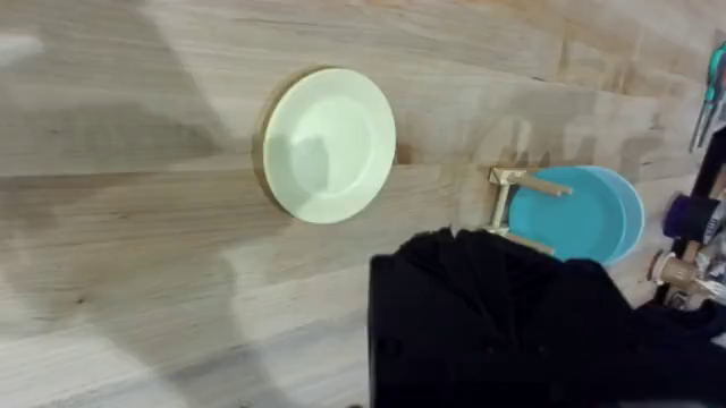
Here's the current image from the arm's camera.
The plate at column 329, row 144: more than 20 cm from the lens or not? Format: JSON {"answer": true}
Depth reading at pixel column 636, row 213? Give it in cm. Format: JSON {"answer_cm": 42}
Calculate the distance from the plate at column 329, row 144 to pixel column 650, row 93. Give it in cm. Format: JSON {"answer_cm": 59}
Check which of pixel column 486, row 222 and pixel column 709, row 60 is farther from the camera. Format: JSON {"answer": "pixel column 709, row 60"}
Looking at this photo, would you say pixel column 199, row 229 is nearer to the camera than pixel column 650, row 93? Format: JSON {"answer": true}
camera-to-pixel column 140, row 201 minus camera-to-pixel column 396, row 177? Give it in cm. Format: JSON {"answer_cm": -12}
